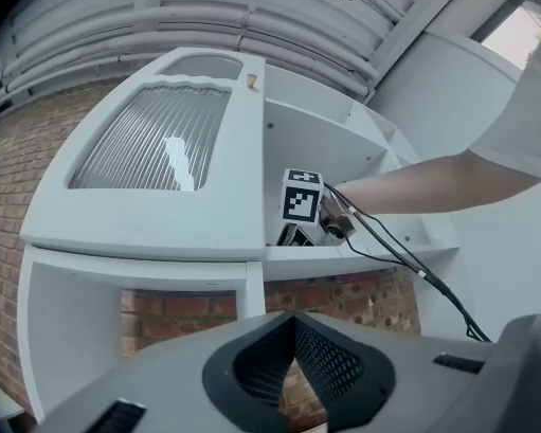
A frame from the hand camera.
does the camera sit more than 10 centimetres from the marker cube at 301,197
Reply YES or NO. YES
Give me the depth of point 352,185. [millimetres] I'd say 249 millimetres.
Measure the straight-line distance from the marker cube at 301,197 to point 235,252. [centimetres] It comes to 13.9 centimetres.
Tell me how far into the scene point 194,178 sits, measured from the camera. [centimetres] 16.4 centimetres.
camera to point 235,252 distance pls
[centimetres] Estimated at 13.6 centimetres.
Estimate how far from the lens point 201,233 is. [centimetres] Close to 13.4 centimetres.
